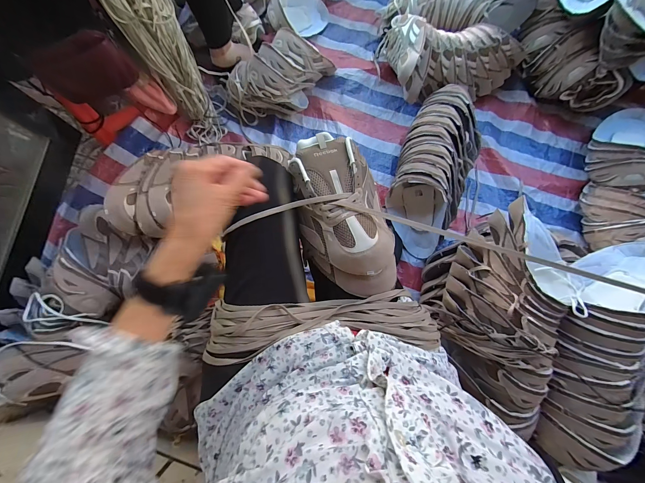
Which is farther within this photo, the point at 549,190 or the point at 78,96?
the point at 549,190

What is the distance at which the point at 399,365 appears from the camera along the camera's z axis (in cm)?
30.3

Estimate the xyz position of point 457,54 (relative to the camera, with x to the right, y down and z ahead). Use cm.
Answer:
(44.9, -62.2, 90.2)

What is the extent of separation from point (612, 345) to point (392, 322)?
541 mm

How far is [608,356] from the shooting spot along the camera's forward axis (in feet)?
1.847

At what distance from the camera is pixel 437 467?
0.640 feet

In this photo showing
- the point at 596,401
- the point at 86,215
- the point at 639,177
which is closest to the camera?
the point at 596,401

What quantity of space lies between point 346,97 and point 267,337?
3.068 ft

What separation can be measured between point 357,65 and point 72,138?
0.991m

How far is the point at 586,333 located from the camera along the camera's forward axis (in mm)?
576

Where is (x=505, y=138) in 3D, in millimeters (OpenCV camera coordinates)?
(679, -382, 1008)

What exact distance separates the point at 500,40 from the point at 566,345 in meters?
0.951

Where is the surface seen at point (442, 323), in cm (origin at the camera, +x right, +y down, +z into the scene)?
(28.8, 19.7, 65.1)

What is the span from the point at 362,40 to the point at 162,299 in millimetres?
1240

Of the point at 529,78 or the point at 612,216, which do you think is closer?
the point at 612,216

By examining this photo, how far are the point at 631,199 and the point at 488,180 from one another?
0.389 metres

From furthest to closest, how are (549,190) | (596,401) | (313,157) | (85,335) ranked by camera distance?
(549,190), (596,401), (313,157), (85,335)

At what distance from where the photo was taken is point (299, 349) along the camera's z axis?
0.340 meters

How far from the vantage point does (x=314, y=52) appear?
0.851 m

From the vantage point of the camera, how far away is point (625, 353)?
55.9 centimetres

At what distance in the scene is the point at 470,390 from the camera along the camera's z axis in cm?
58.2

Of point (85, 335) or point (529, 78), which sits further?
point (529, 78)

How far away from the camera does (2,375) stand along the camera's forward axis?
577 millimetres
